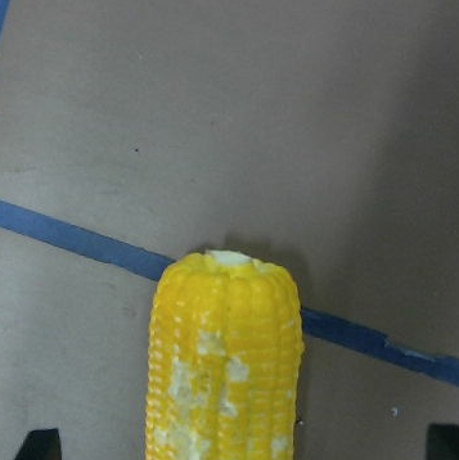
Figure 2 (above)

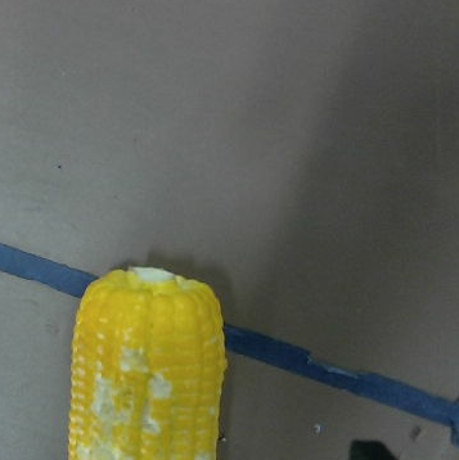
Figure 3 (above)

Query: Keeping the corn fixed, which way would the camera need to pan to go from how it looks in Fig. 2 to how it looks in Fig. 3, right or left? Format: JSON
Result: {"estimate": "right"}
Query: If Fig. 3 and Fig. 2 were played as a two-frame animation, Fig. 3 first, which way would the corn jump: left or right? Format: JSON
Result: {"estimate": "right"}
